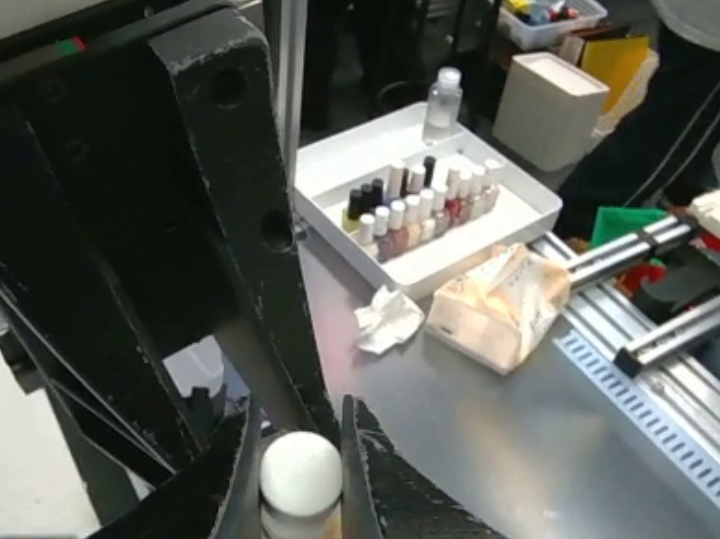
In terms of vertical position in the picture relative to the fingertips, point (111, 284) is further up.
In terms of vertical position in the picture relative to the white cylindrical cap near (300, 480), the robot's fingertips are further up.
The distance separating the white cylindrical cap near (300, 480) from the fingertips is 0.7 inches.
